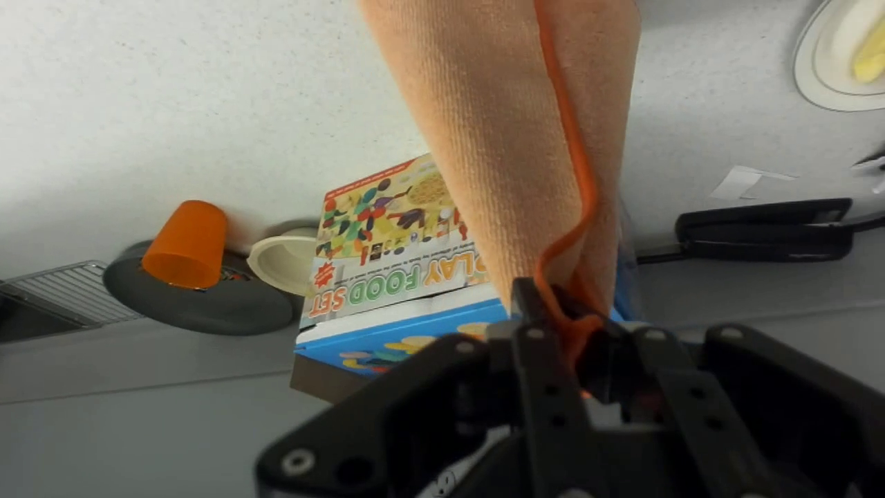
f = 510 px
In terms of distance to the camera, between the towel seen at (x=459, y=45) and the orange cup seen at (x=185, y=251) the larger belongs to the orange cup.
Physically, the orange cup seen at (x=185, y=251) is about 9.8 centimetres in length.
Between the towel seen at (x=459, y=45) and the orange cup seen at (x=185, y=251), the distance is 43.6 centimetres.
